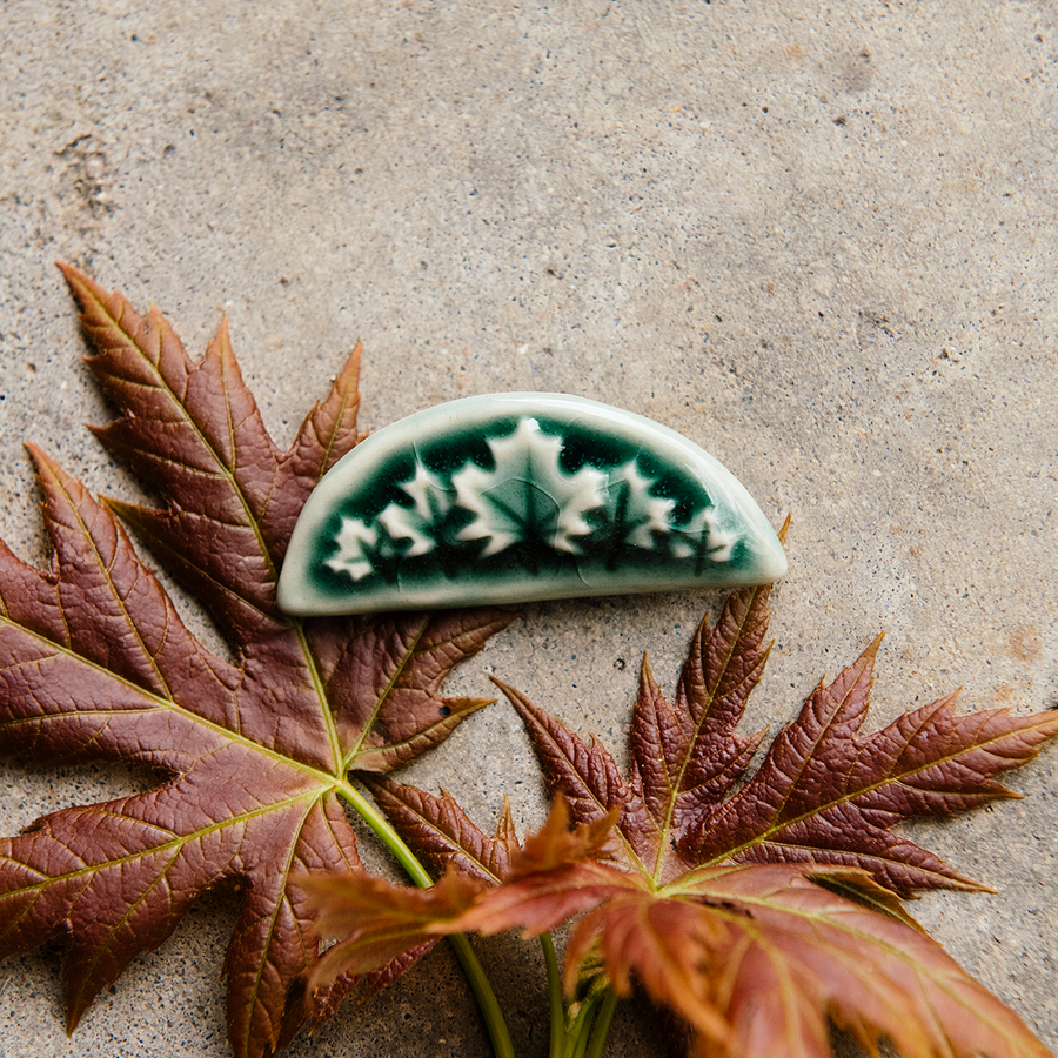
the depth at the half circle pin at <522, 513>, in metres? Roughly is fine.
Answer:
0.13 meters.
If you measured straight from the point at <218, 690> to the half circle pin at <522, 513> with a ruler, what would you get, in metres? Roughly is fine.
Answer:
0.04 meters.
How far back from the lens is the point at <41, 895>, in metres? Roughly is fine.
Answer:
0.12 meters.
